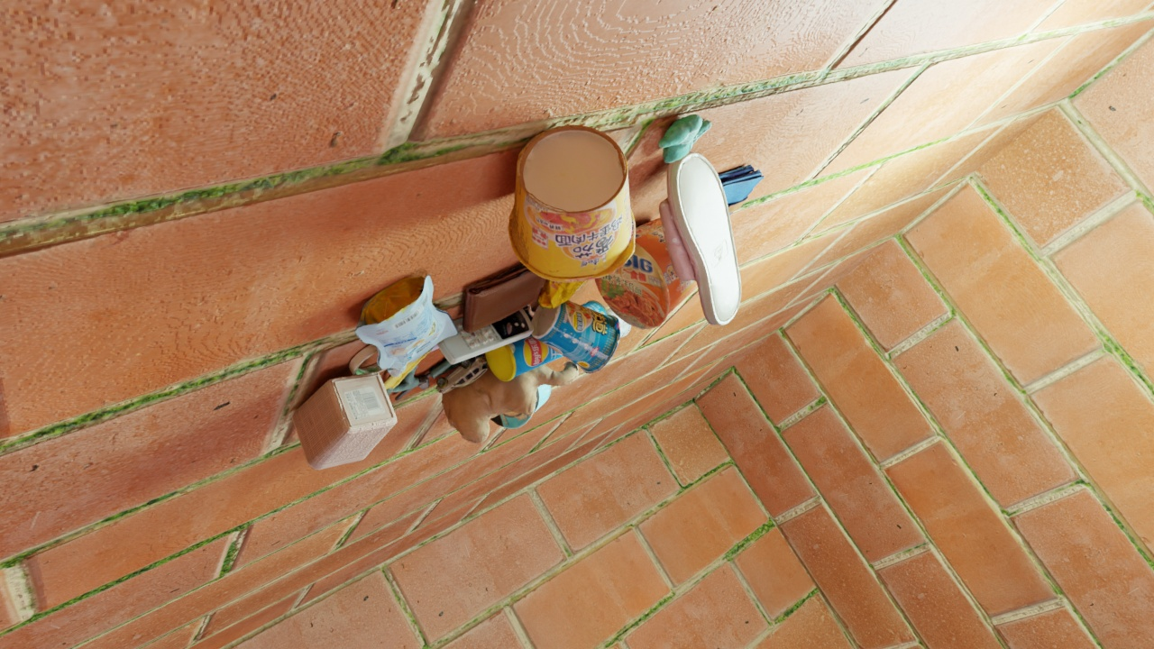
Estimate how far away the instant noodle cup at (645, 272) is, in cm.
122.6
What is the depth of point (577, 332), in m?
1.194
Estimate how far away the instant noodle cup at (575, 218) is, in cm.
84.7
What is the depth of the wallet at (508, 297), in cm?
112.4
